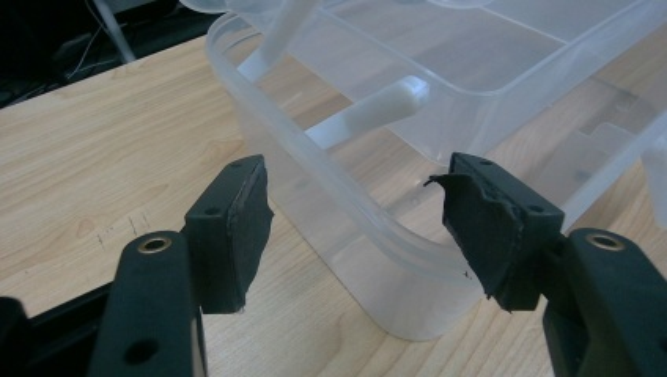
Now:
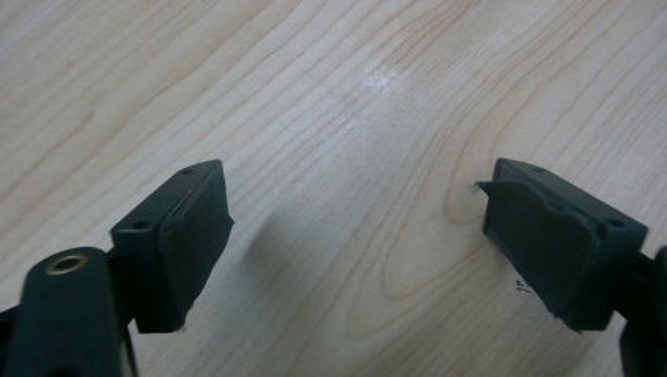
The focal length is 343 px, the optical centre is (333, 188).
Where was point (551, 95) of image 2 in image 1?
out of view
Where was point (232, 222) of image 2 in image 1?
on the gripper
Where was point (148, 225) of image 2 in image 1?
on the gripper
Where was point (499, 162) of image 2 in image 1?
on the gripper
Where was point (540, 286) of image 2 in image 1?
on the gripper
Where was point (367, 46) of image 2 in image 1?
out of view
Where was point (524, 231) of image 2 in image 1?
on the gripper
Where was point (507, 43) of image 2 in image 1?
out of view
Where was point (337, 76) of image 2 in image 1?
out of view
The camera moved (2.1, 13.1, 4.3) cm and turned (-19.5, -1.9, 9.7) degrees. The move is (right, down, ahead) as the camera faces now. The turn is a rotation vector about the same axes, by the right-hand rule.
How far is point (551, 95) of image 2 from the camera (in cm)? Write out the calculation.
In image 1: out of view, so can't triangulate
Depth by eye ~ 11.7 cm
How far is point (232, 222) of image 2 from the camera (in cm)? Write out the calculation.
In image 1: it moves with the camera, so can't triangulate
Depth by eye ~ 11.6 cm
